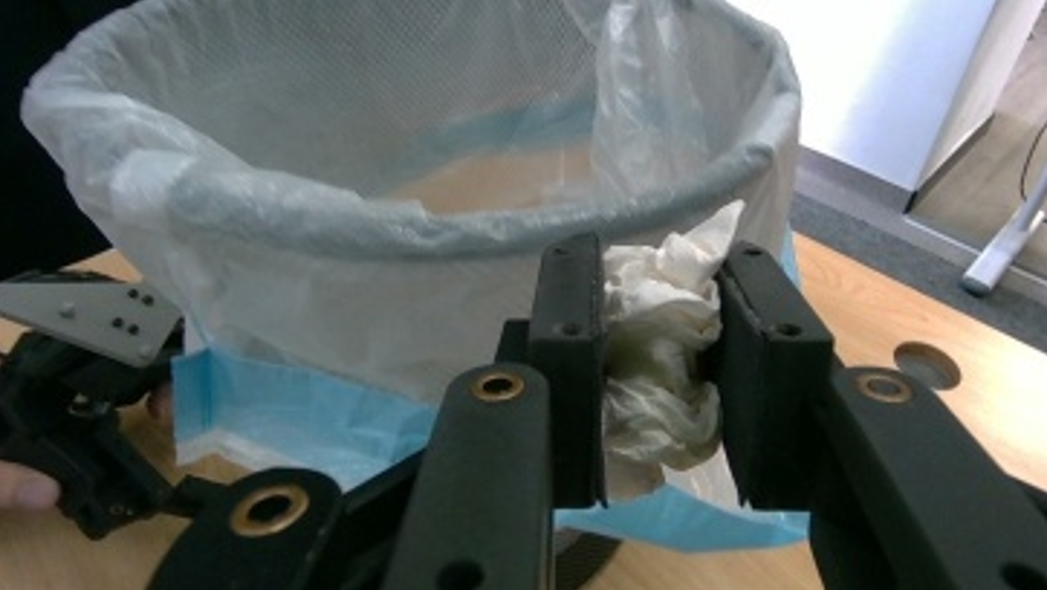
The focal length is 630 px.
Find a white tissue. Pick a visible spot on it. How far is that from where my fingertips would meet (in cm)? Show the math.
Where the fingertips would meet: at (647, 287), depth ≈ 11.2 cm
White tissue: at (660, 313), depth ≈ 9.3 cm
Ahead = object depth - fingertip depth = 9.3 - 11.2 = -1.9 cm
Right of the fingertips ≈ 0.0 cm
Down from the fingertips ≈ 0.3 cm
Straight-line distance = √(ahead² + right² + down²) = √((-1.9)² + 0.0² + 0.3²) = 1.9 cm
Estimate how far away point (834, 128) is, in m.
1.800
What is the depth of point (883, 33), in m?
1.594
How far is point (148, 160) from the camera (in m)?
0.140
